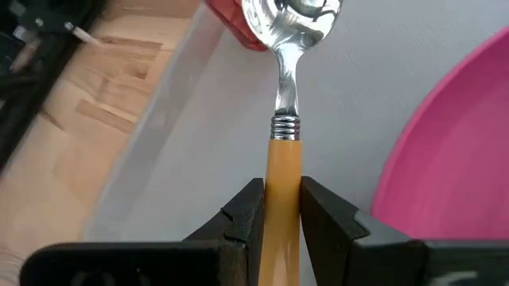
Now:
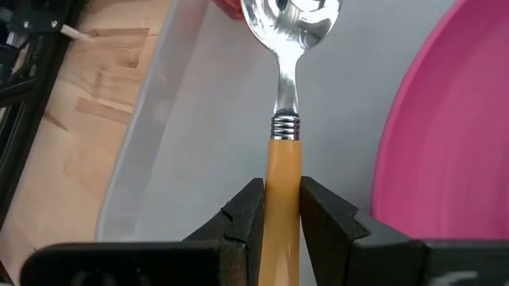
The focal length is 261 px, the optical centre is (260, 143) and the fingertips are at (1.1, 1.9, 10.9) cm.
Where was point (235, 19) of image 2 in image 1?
[249, 48]
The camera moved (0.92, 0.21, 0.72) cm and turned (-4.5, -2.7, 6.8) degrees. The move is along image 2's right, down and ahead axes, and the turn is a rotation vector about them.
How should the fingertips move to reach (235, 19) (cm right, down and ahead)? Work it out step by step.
Same point in image 1: (249, 48)
Lens distortion: small
Without the rotation = (249, 48) rotated by (4.5, 2.7, -6.8) degrees = (248, 26)
Parallax in x = 248 − 235 = 13 px
Pixels from centre = 248 − 260 = -12 px
Depth = (focal length × move right − pixels from centre × move ahead) ÷ parallax = (261 × 0.92 − (-12) × 0.72) ÷ 13 = (240.12 − (-8.64)) ÷ 13 = 248.76 ÷ 13 = 19.1 cm
Right of the camera = (x − centre x) × depth ÷ focal length = (235 − 260) × 19.1 ÷ 261 = -1.8 cm
Down from the camera = (y − centre y) × depth ÷ focal length = (19 − 143) × 19.1 ÷ 261 = -9.1 cm
From the fingertips = (right, down, depth) − fingertips = (-1.8, -9.1, 19.1) − (1.1, 1.9, 10.9) = (-2.9, -11.0, 8.2) cm
Between the fingers? no
